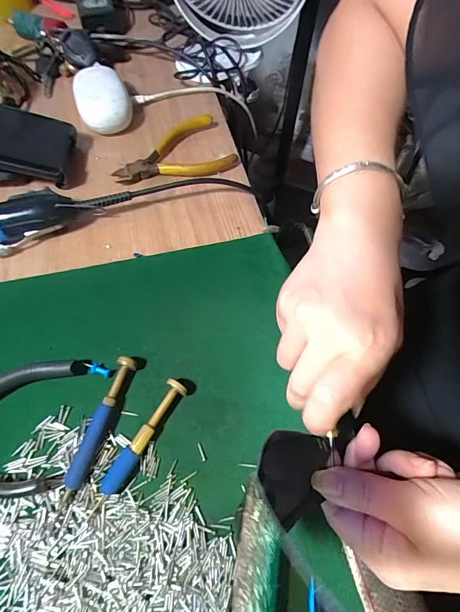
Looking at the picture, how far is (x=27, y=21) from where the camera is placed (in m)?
0.466

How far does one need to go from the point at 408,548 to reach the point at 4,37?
0.686 meters

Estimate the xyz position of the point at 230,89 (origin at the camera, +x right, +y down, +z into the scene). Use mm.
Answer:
(1, -277, 462)

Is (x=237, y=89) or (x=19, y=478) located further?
(x=237, y=89)

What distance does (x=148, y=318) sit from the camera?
0.285 m

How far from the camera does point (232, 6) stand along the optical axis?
0.430 m

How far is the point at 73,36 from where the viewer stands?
1.382ft

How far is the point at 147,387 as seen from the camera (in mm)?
260

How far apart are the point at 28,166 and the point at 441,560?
16.00 inches

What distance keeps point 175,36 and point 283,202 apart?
94.7cm

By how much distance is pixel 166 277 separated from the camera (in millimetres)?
304

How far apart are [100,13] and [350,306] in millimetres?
538

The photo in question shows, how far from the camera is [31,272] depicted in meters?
0.310

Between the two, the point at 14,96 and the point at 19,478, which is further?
the point at 14,96

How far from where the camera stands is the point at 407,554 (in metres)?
0.176

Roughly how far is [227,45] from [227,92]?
0.062 metres

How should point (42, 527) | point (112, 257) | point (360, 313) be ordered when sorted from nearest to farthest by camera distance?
point (360, 313) < point (42, 527) < point (112, 257)

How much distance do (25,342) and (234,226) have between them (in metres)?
0.199

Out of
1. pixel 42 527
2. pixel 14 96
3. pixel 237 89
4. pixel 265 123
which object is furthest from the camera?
pixel 265 123

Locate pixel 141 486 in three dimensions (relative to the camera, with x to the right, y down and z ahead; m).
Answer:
(-0.056, 0.115, 0.230)

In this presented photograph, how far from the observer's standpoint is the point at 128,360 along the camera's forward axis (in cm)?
25.6

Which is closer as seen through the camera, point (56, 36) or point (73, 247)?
point (73, 247)

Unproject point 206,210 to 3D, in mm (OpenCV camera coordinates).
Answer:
(-22, -91, 345)
